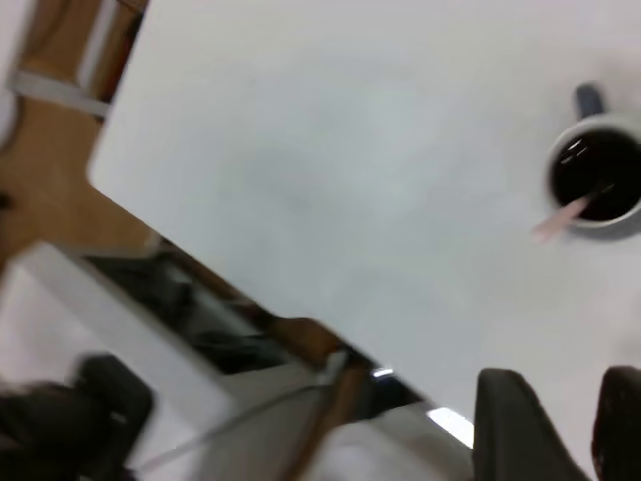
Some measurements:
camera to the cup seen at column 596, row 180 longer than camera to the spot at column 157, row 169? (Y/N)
N
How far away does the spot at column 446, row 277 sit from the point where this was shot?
58.7 cm
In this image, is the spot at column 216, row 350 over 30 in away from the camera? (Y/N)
Y
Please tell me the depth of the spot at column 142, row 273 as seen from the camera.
155.2 cm
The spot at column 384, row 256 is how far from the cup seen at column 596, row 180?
21.4 cm
